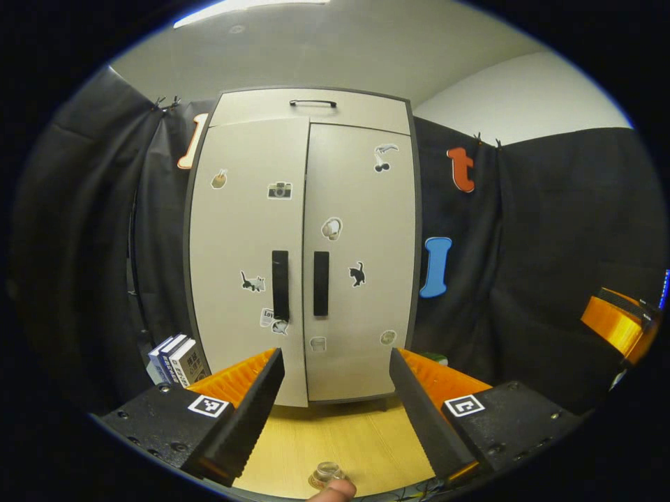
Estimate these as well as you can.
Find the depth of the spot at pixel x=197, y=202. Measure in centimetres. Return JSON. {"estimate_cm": 39.2}
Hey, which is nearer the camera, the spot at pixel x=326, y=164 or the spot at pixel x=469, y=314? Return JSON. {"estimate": "spot at pixel x=326, y=164"}
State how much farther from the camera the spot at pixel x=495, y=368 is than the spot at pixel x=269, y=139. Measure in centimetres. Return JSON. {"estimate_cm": 41.6}
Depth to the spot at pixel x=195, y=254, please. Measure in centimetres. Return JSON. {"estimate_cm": 39.7}
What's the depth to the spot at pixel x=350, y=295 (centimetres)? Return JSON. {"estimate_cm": 45.6}
